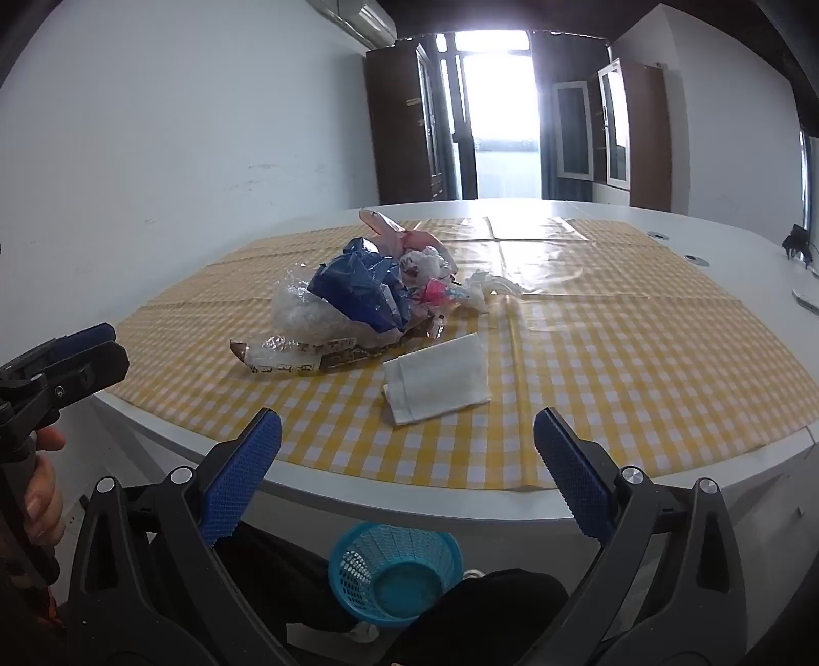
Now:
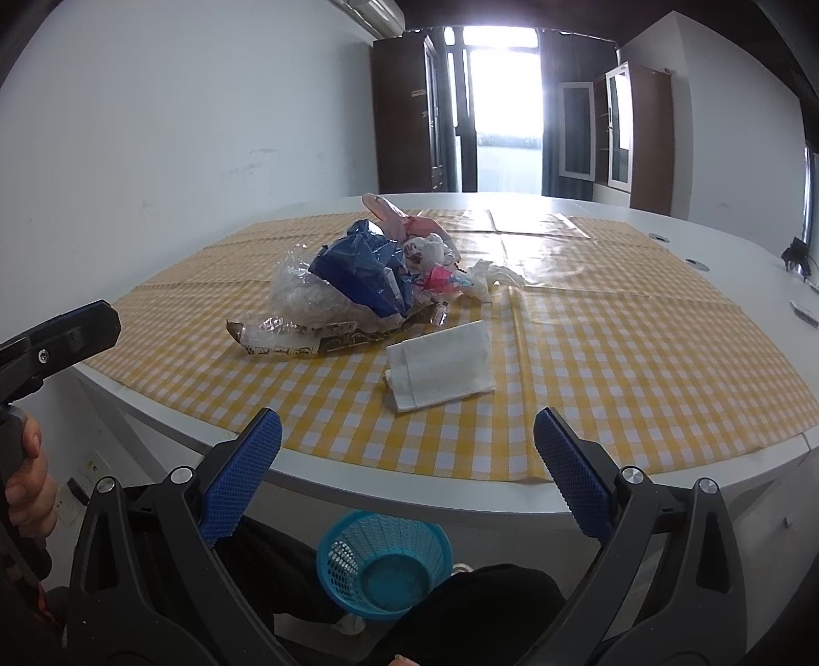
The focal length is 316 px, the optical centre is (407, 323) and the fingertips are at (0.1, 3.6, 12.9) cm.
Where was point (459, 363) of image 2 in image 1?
[455, 376]
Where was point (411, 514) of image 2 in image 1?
[412, 523]
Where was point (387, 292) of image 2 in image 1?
[383, 308]
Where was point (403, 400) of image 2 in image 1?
[400, 414]
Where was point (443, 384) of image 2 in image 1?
[439, 398]
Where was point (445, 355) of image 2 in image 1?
[440, 369]
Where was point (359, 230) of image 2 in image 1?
[354, 248]
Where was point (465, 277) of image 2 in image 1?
[460, 290]
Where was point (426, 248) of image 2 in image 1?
[422, 262]
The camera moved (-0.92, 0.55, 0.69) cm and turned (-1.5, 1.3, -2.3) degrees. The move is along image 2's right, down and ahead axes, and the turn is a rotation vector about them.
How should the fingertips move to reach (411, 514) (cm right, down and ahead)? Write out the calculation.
Match in image 1: (412, 523)
Lens distortion: too large to triangulate
Estimated depth ~ 15.5 cm
Right of the camera ~ 0.2 cm
Down from the camera ~ 10.8 cm
Offset = (right, down, depth) - fingertips = (0.2, 10.8, 15.5) - (0.1, 3.6, 12.9) = (0.1, 7.2, 2.6) cm
Is that point where the fingertips would close? no
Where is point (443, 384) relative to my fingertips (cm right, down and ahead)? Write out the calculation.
Match in image 1: (439, 398)
Lens distortion: small
Without the rotation = (439, 398) rotated by (1.5, -1.3, 2.3) degrees = (429, 390)
Shift in x = 429 - 443 = -14 px
Pixels from centre = 429 - 407 = 22 px
Depth = (focal length * move right - pixels from centre * move ahead) / shift = (316 * (-0.92) - 22 * 0.69) / (-14) = (-290.72 - 15.18) / (-14) = -305.9 / (-14) = 21.8 cm
Right of the camera = (x - centre x) * depth / focal length = (443 - 407) * 21.8 / 316 = 2.5 cm
Down from the camera = (y - centre y) * depth / focal length = (384 - 323) * 21.8 / 316 = 4.2 cm
Offset = (right, down, depth) - fingertips = (2.5, 4.2, 21.8) - (0.1, 3.6, 12.9) = (2.4, 0.6, 8.9) cm
Is that point where the fingertips would close? no
